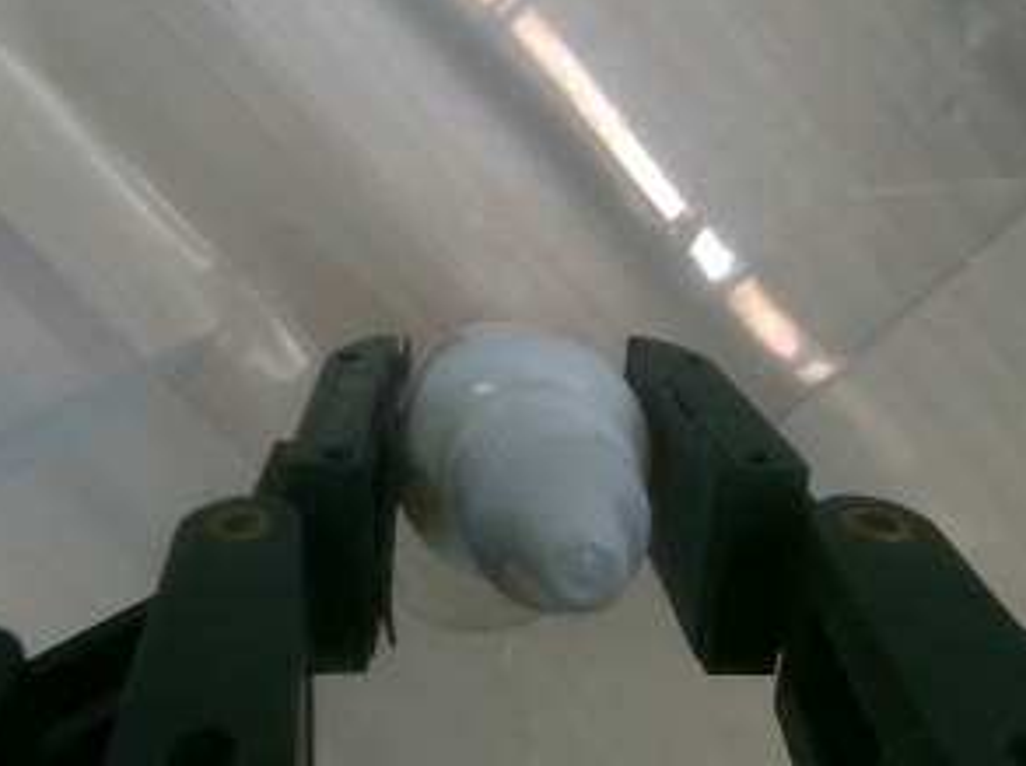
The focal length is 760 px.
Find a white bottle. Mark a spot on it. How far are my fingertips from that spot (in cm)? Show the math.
Where the fingertips would meet: pixel (500, 390), depth ≈ 11.2 cm
White bottle: pixel (527, 428), depth ≈ 7.8 cm
Ahead = object depth - fingertip depth = 7.8 - 11.2 = -3.4 cm
Right of the fingertips ≈ 0.0 cm
Down from the fingertips ≈ 0.2 cm
Total distance = √(ahead² + right² + down²) = √((-3.4)² + 0.0² + 0.2²) = 3.4 cm
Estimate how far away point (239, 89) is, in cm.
14.4
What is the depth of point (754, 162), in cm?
14.7
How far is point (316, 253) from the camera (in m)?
0.150
